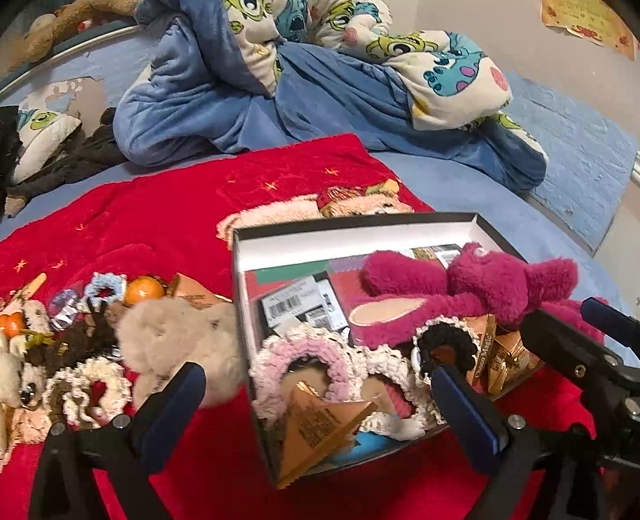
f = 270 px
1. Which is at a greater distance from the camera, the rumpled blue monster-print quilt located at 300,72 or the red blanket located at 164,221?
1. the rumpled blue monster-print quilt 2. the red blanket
1. the rumpled blue monster-print quilt
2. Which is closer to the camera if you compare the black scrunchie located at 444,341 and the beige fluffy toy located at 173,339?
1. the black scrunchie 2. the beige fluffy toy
2. the beige fluffy toy
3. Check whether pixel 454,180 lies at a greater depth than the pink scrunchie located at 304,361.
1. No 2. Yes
2. Yes
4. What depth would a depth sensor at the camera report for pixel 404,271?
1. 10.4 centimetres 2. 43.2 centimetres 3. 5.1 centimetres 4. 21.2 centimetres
4. 21.2 centimetres
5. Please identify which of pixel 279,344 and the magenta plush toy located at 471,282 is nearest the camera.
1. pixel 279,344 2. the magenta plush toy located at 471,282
1. pixel 279,344
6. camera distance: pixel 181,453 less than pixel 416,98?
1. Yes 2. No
1. Yes
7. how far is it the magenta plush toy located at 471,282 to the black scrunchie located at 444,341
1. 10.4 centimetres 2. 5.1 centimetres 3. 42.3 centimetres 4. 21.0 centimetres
2. 5.1 centimetres
